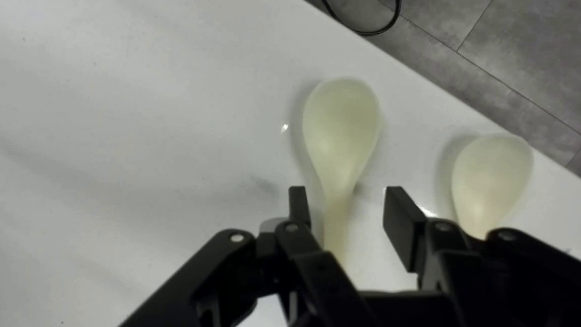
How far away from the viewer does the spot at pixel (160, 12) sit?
around 16.8 centimeters
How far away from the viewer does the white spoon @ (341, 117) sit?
around 17.4 centimeters
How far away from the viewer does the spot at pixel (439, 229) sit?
around 12.5 centimeters
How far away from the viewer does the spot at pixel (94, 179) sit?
around 18.9 centimeters
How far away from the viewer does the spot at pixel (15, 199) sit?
around 19.2 centimeters
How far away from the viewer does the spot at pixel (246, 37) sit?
around 17.0 centimeters
